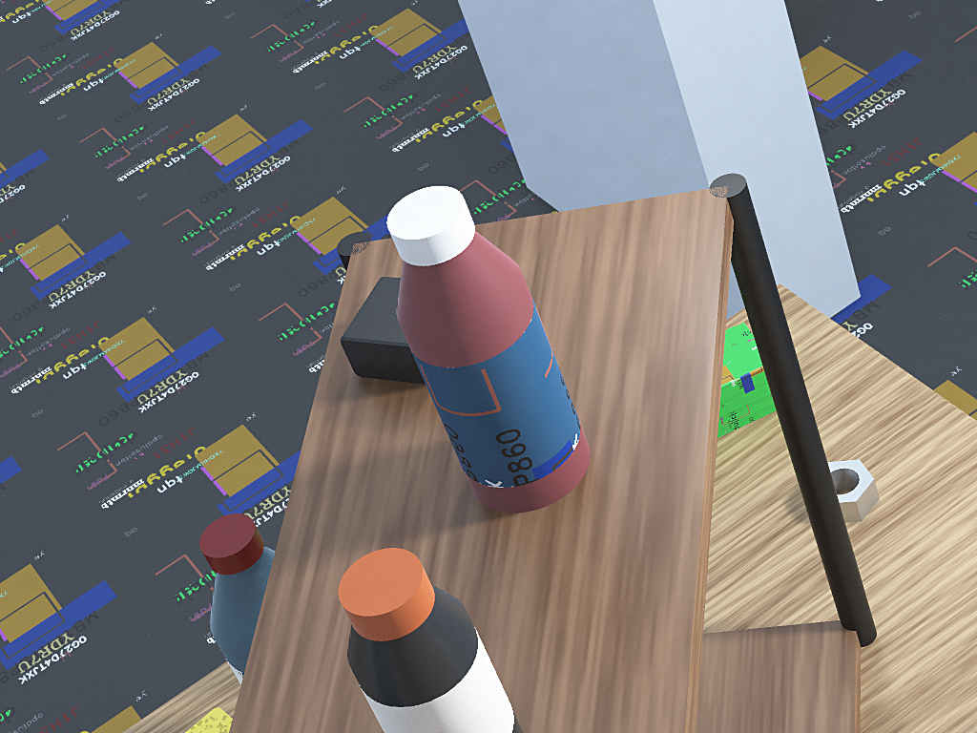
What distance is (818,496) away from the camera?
1146 millimetres

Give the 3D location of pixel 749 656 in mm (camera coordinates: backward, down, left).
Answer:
(-1222, 154, -139)

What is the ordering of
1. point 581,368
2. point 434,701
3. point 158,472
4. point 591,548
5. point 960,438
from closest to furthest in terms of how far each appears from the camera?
point 434,701, point 591,548, point 581,368, point 960,438, point 158,472

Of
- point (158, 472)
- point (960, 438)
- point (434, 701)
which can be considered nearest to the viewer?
point (434, 701)

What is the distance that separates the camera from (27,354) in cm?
308.1

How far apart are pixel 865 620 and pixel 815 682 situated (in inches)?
1.75

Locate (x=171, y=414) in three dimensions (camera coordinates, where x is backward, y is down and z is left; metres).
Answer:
(-2.895, 0.061, 0.400)

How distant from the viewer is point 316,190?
315.8 centimetres

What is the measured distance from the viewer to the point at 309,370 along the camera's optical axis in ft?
9.435

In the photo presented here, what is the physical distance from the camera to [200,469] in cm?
280.0

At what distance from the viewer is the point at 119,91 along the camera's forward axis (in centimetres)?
350.7

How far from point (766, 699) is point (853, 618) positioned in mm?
63

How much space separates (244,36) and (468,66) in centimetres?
43.0

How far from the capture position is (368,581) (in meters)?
0.771

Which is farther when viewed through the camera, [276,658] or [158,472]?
[158,472]

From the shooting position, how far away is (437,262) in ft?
2.761

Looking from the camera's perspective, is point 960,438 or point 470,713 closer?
point 470,713

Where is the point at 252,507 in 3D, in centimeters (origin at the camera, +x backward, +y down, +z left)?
(-272.1, 16.7, 28.0)

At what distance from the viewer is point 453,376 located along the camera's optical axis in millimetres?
867

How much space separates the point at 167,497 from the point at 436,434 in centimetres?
185.8

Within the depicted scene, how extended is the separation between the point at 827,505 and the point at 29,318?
214.9cm

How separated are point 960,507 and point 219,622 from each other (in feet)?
1.357
